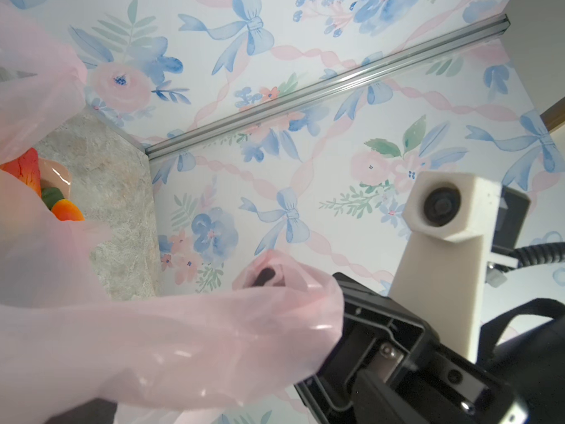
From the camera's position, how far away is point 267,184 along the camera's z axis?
782mm

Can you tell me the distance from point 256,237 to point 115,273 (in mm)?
357

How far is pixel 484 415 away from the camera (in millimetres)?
122

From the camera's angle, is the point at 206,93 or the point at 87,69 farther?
the point at 206,93

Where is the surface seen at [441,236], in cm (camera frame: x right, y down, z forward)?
(7.8, 1.2, 15.4)

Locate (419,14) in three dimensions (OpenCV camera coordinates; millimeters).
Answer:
(291, -405, 684)

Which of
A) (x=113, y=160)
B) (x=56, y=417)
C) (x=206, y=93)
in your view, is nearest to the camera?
(x=56, y=417)

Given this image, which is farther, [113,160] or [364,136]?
[364,136]

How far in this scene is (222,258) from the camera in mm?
755

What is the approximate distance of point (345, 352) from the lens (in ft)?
0.456

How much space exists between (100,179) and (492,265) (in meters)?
0.639

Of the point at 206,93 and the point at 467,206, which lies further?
the point at 206,93

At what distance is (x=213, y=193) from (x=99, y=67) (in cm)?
39.3

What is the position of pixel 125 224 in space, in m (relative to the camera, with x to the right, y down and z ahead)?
(-0.368, 0.028, 0.600)

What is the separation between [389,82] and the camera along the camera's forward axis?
2.592 feet

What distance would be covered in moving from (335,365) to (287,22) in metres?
0.620

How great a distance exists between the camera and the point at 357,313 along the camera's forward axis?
13.4 cm

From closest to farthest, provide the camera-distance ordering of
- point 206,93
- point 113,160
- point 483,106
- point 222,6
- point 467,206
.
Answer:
point 467,206
point 222,6
point 113,160
point 206,93
point 483,106

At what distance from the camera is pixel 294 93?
31.01 inches

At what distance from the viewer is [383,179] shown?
29.14 inches

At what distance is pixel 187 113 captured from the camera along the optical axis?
73.2cm

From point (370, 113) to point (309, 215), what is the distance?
29.4cm

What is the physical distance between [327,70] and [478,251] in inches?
27.63
